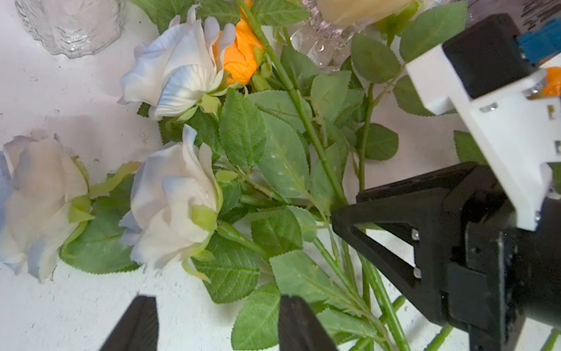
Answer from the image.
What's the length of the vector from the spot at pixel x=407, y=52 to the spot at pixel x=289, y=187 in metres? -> 0.171m
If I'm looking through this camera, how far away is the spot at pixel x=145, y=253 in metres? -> 0.179m
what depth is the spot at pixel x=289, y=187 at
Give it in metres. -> 0.251m
